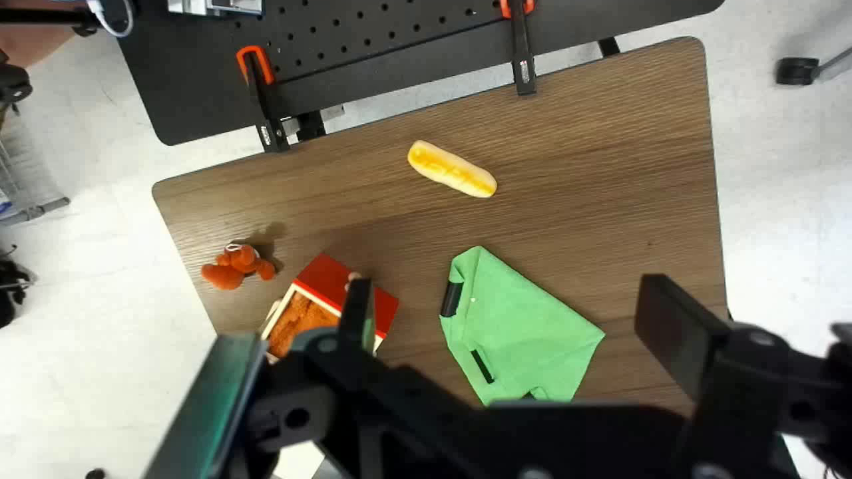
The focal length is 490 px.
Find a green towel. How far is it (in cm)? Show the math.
Pixel: (526, 325)
Endpoints: (444, 298), (576, 389)
Span in pixels = sqrt((576 - 444)**2 + (389 - 298)**2) = 160 px
Real span ~ 19.0 cm
Distance from the camera = focal length * real span / span in pixels = 490 * 19.0 / 160 = 58.2 cm
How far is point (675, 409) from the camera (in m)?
0.580
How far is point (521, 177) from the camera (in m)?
0.522
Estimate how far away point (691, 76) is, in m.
0.460
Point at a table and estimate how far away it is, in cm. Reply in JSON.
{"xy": [598, 165], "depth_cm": 50.3}
